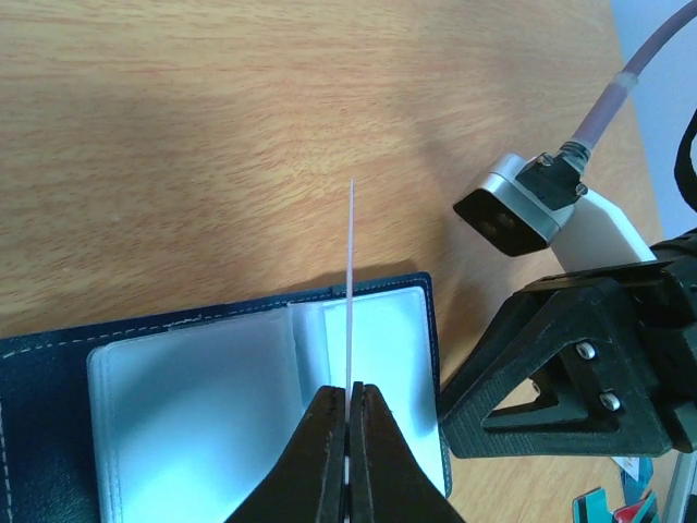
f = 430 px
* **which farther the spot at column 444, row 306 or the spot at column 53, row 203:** spot at column 444, row 306
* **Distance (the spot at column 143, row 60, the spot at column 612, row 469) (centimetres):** 40.7
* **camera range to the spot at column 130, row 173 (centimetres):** 12.2
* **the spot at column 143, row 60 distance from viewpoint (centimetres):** 12.8
